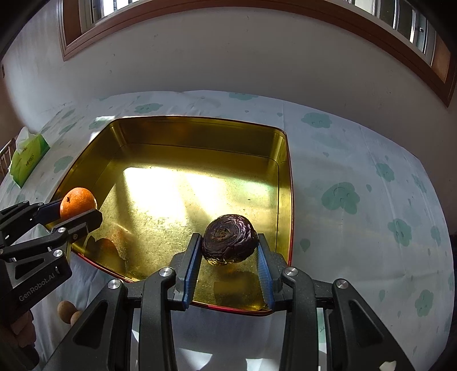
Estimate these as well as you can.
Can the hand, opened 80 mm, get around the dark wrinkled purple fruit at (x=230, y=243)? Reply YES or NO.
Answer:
YES
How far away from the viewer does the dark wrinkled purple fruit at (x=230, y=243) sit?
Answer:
100 mm
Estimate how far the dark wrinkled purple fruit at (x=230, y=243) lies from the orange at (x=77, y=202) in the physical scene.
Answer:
135 mm
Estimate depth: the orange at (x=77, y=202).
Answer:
113 mm
